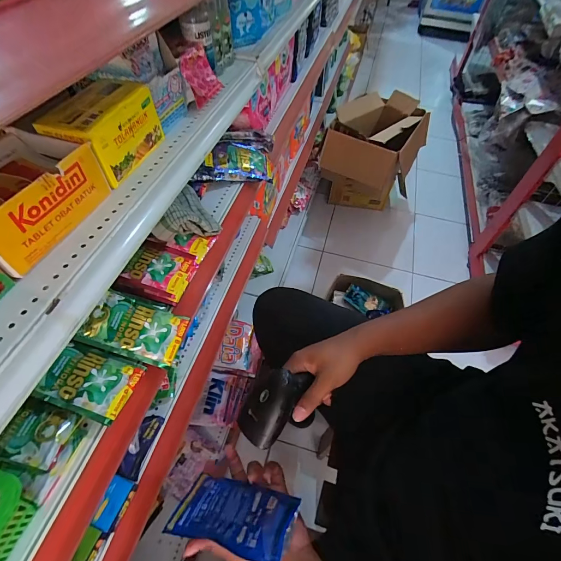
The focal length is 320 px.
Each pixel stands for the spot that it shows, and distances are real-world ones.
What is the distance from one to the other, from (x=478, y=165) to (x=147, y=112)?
6.275 feet

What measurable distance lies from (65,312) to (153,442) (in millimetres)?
342

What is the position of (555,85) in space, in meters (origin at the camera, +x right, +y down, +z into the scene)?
(1.066, -0.755, 1.243)

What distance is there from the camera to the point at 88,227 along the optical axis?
12.22 inches

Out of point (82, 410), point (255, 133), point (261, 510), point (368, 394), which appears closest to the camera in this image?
point (82, 410)

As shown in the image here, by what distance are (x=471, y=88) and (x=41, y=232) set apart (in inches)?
109.10

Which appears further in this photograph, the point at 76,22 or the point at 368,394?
the point at 368,394

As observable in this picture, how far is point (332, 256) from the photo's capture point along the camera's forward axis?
1.441 m

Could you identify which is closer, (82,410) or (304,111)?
(82,410)

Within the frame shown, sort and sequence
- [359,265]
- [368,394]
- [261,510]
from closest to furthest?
1. [261,510]
2. [368,394]
3. [359,265]

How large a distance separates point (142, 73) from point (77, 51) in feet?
0.549

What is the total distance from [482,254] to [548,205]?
11.07 inches

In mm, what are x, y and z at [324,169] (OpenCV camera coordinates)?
(180, -451, 1300)

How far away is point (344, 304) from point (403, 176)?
0.827 metres

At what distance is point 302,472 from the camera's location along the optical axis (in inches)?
35.32

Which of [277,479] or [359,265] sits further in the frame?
[359,265]

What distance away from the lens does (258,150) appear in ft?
2.179

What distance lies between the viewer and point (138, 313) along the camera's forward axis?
0.422 metres

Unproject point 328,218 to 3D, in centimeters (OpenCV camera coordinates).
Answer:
(22.1, -28.4, 147.0)

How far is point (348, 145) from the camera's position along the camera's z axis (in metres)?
1.226

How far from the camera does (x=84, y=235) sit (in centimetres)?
30.6

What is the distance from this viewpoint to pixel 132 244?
326 millimetres

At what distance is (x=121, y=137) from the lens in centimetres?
33.2
